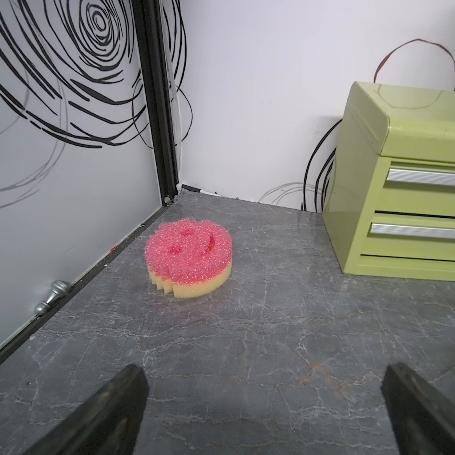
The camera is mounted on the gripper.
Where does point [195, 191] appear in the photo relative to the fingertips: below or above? In the photo, point [195, 191] is above the fingertips.
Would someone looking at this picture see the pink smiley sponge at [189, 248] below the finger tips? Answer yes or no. No.
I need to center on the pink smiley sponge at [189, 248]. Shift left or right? The answer is left.
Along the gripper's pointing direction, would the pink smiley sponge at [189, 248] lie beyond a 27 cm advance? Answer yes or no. No
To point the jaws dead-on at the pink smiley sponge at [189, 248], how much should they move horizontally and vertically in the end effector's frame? The gripper should go 8.6 cm left and 6.3 cm down.
